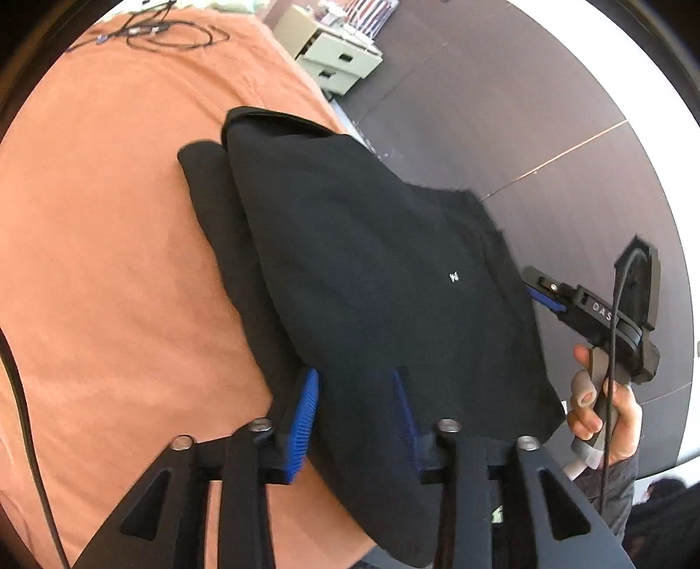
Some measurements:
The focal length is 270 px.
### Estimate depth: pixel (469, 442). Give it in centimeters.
Roughly 6.8cm.

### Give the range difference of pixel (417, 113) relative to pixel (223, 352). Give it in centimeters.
Roughly 85.9cm.

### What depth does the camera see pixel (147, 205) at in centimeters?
Roughly 15.3cm.

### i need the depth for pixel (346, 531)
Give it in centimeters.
Roughly 16.0cm.

